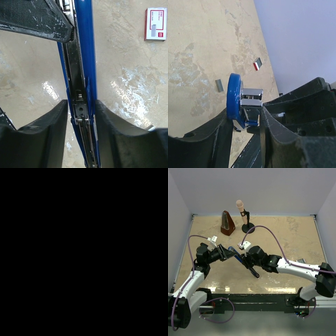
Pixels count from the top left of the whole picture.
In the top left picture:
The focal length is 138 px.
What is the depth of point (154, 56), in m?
0.285
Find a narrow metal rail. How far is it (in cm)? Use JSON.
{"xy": [76, 70], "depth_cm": 12.0}
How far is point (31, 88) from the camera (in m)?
0.311
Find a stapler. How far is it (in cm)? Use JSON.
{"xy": [86, 52], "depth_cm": 12.4}
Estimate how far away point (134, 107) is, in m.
0.283
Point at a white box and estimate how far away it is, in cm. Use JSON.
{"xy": [155, 23], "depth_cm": 28.0}
